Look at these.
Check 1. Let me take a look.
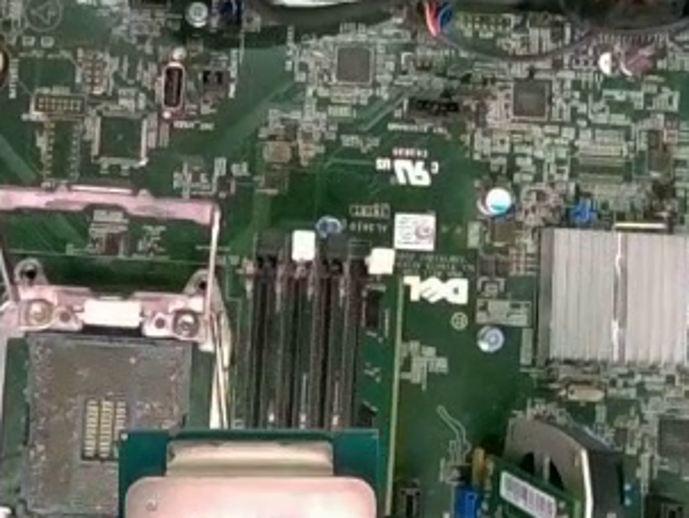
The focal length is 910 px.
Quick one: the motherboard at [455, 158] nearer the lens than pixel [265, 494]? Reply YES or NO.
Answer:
NO.
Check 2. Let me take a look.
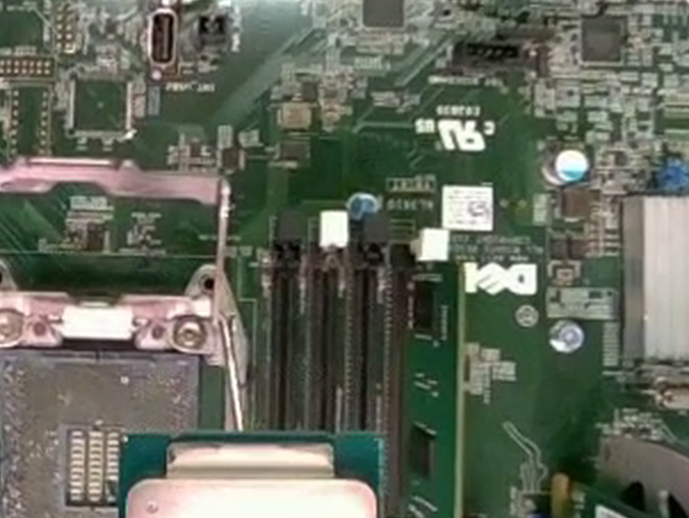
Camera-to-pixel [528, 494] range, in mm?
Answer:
246 mm.
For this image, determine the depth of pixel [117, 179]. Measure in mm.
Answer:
228 mm.
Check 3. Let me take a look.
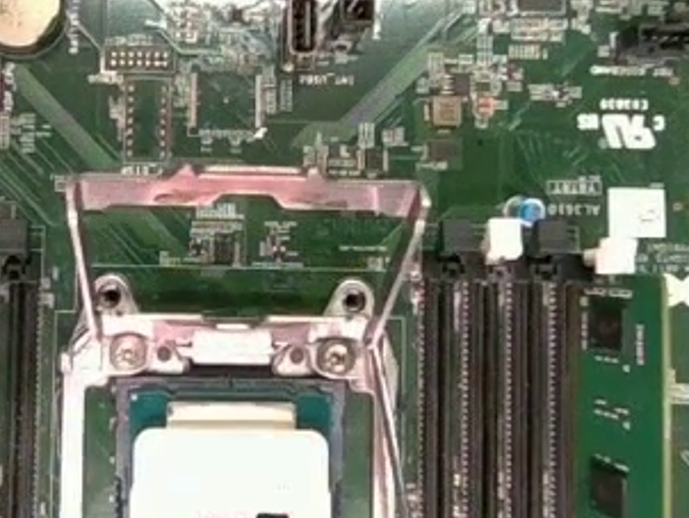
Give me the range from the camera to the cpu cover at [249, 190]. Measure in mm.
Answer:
207 mm.
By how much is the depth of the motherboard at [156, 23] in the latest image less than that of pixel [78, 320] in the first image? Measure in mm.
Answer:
73 mm.
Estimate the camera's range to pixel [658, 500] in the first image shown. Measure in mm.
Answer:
305 mm.
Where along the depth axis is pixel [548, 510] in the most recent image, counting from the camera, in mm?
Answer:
216 mm.
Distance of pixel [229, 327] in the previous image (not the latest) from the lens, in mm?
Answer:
230 mm.
